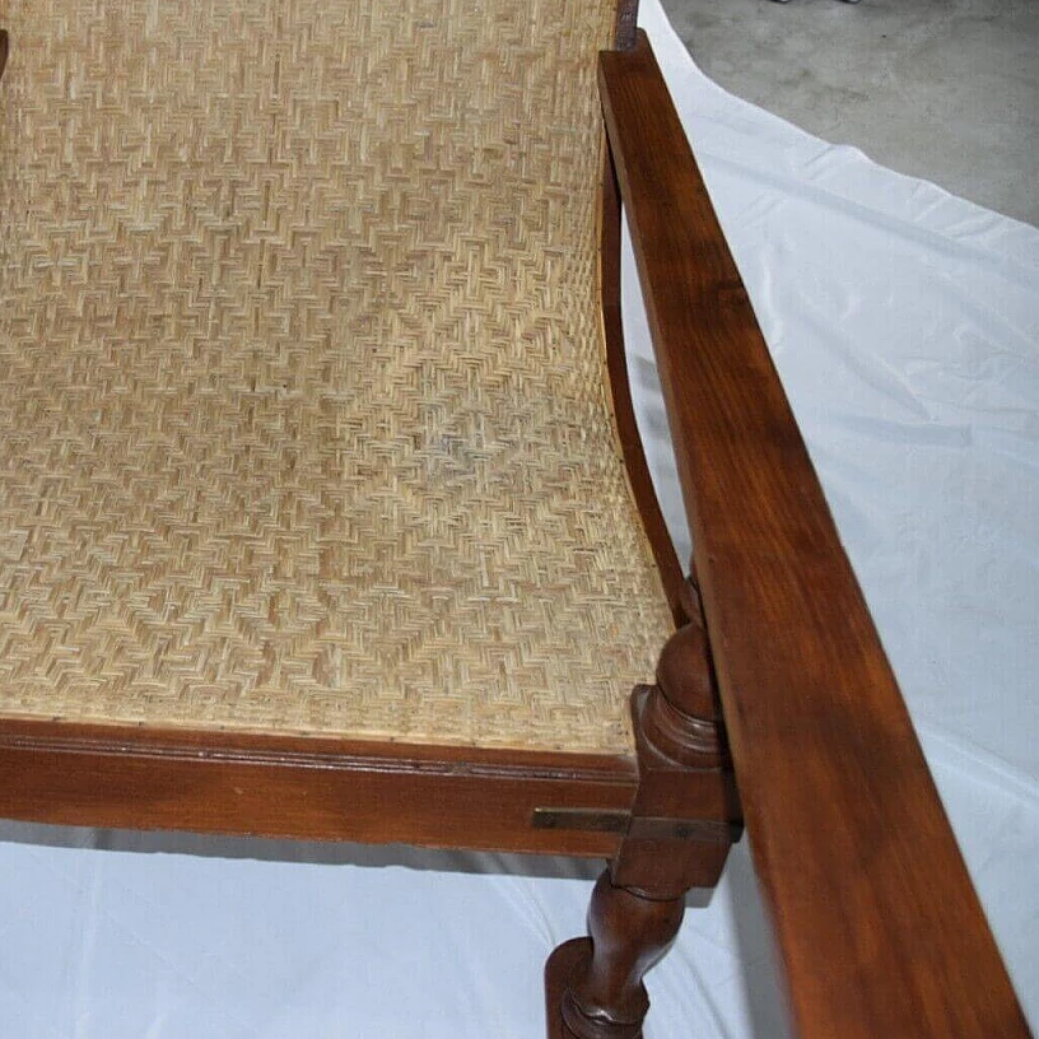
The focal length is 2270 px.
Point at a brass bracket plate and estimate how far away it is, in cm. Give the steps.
Position in the image: (634, 824)
Edge pixels: (530, 816), (741, 830)
Size in the image = √((741 − 530)² + (830 − 816)²) = 211 px
True size ≈ 13.2 cm
Distance = focal length × true size / size in the image = 2270 × 13.2 / 211 = 142.0 cm
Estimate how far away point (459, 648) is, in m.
1.454
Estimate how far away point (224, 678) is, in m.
1.434
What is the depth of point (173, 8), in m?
1.773
